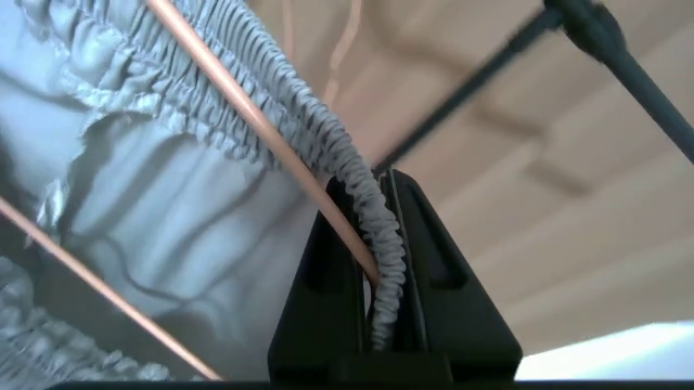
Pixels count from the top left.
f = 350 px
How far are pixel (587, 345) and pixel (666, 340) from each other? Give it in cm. 15.6
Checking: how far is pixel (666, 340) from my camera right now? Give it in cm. 76.3
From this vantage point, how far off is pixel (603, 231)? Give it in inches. 26.4
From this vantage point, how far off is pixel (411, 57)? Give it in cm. 55.6
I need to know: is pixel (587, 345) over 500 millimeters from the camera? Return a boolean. True
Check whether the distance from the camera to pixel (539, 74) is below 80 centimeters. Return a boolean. True
